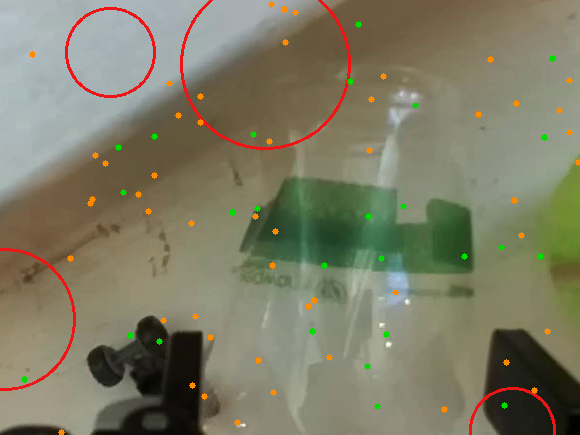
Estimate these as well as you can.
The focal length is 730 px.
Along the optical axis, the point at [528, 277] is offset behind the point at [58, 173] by three inches.
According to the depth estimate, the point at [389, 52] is nine inches from the camera.
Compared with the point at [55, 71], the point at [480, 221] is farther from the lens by three inches.
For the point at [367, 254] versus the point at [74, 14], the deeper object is the point at [367, 254].
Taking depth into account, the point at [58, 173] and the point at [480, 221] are five inches apart.
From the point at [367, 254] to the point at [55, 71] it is four inches.
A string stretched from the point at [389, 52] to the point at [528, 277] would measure three inches.
